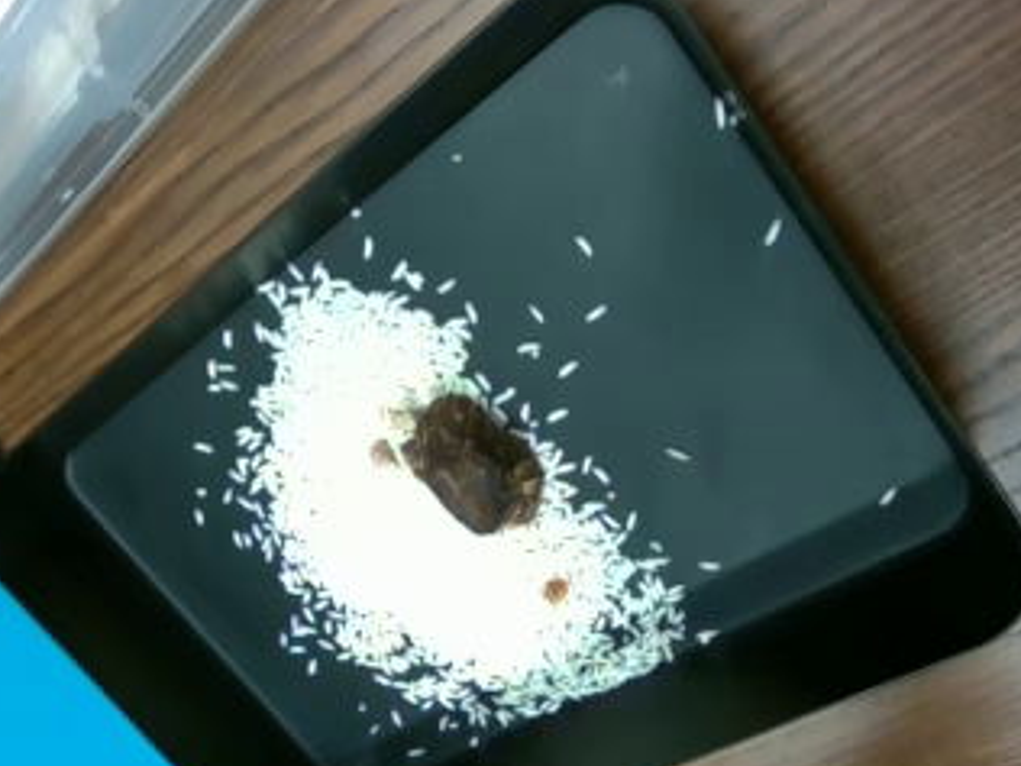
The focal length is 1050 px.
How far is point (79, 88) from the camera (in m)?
0.281
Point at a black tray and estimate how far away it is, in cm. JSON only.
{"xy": [576, 134], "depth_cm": 26.3}
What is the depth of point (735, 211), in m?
0.261
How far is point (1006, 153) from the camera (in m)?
0.240
